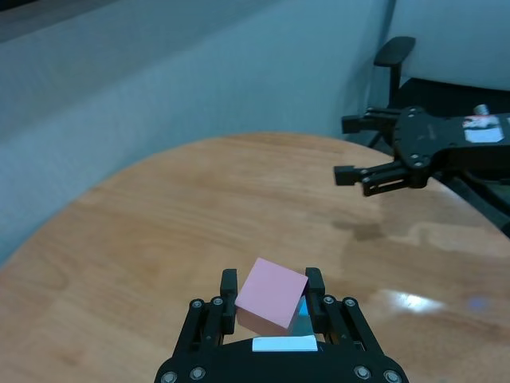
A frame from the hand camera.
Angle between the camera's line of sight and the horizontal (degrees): 44
